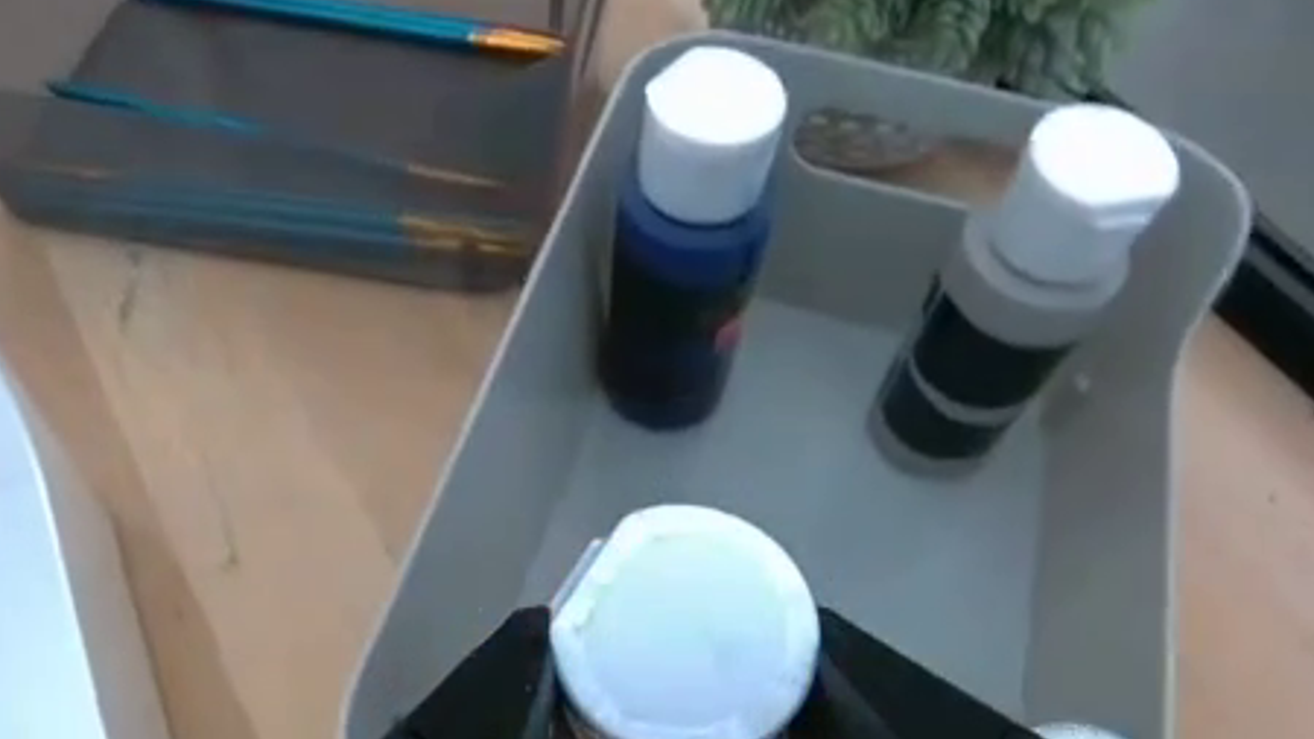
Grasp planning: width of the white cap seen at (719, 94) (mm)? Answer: 25 millimetres
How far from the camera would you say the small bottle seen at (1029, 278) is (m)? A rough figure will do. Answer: 0.19 metres
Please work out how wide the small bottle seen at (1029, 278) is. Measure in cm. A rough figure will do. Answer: 3 centimetres
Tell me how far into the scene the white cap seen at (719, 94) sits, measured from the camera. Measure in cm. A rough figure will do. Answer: 18 centimetres
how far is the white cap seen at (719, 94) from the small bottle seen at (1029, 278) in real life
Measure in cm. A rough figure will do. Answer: 7 centimetres
